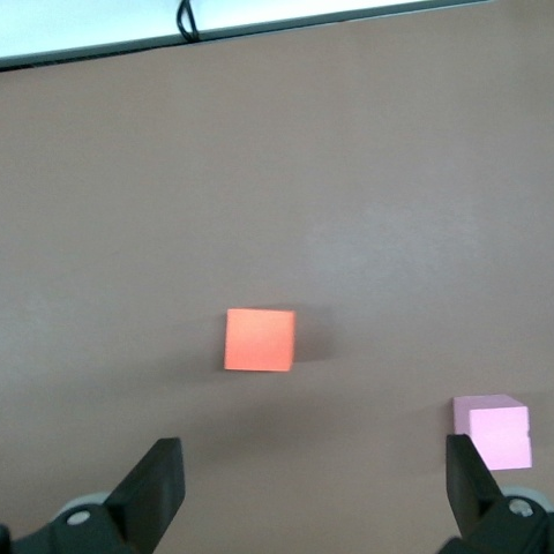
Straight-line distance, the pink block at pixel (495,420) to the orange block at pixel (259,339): 25.0 cm.
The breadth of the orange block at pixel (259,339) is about 6.5 cm.
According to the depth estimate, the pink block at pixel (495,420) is 44.7 cm from the camera.
